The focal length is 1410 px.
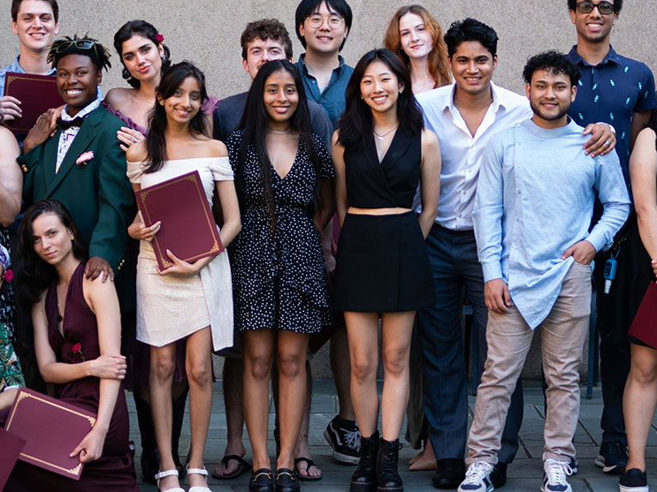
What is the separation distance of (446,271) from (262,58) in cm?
113

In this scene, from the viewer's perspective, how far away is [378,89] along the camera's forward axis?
532cm

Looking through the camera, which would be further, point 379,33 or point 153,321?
point 379,33

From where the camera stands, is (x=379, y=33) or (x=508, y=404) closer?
(x=508, y=404)

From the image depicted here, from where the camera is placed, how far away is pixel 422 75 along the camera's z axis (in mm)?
5973

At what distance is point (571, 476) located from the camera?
5736 mm

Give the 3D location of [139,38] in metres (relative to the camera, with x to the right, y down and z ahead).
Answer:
(-0.73, -0.81, 5.43)

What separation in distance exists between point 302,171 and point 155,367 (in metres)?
0.93

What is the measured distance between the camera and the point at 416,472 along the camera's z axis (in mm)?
5911

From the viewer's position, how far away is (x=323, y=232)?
5.63m

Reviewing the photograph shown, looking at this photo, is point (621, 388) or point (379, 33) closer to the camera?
point (621, 388)

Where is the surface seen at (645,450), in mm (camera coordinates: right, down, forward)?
(1307, 843, 5958)

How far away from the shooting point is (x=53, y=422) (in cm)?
517

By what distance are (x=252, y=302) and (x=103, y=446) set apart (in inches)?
30.1

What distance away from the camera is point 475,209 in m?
5.57

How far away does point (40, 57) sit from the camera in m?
6.01

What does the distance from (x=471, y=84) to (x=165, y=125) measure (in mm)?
1219

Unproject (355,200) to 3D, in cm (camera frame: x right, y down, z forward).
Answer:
(10, -17, 539)

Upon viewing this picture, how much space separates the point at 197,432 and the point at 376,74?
153 cm

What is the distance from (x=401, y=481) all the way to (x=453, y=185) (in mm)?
1167

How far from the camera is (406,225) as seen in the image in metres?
5.37
